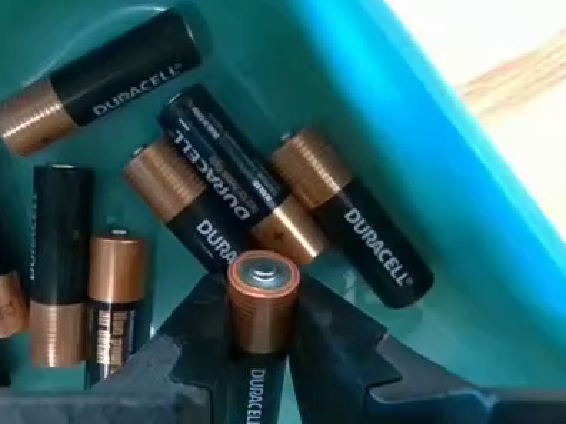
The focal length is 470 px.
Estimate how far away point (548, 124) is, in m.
0.116
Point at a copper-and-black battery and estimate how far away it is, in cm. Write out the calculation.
Position in the image: (333, 193)
Edge pixels: (286, 137), (419, 299)
Size in the image = √((419 − 286)² + (299 − 137)²) = 210 px
Physical size ≈ 4.9 cm
Distance from the camera = focal length × physical size / size in the image = 470 × 4.9 / 210 = 11.0 cm
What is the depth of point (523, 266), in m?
0.082
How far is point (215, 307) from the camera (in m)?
0.085
